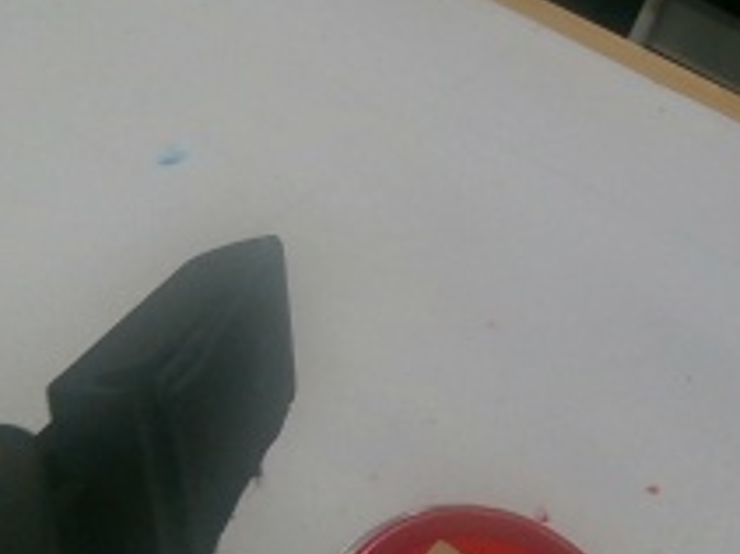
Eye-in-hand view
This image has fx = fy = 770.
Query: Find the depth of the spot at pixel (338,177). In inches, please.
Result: It's 11.9 in away.
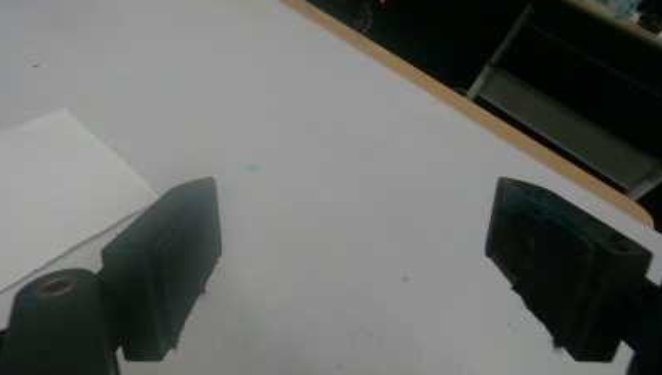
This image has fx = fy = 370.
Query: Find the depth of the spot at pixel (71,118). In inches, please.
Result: It's 9.5 in away.
